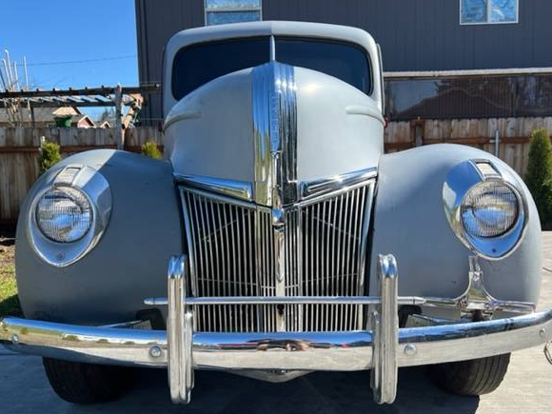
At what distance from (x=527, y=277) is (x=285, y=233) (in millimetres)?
1026

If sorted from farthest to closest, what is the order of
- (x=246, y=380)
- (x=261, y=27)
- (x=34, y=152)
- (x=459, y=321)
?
(x=34, y=152) → (x=261, y=27) → (x=246, y=380) → (x=459, y=321)

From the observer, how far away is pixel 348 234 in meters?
2.12

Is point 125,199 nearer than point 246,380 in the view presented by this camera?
Yes

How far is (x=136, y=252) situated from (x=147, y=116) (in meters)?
8.62

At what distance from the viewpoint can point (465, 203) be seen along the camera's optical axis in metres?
2.05

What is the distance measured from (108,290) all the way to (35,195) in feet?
1.68

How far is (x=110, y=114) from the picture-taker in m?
30.2

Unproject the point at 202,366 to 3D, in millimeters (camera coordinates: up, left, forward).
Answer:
(-558, 257, 1723)

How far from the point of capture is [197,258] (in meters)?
2.13

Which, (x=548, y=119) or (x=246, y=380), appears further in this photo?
(x=548, y=119)

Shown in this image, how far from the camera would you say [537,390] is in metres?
2.72

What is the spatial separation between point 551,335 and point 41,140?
8.16 metres

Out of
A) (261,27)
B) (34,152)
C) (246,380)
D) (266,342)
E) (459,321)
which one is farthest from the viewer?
(34,152)

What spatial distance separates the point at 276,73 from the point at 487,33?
372 inches

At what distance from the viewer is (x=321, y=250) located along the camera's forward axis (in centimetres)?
210

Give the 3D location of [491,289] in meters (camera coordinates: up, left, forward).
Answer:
(-0.34, -0.89, 2.04)

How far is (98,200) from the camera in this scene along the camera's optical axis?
6.86 ft

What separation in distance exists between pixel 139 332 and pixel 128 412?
38.8 inches

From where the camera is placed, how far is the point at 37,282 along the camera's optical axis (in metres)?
2.07

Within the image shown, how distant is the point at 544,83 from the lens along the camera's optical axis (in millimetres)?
9777

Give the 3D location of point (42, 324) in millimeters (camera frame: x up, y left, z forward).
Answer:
(-438, 874, 1841)
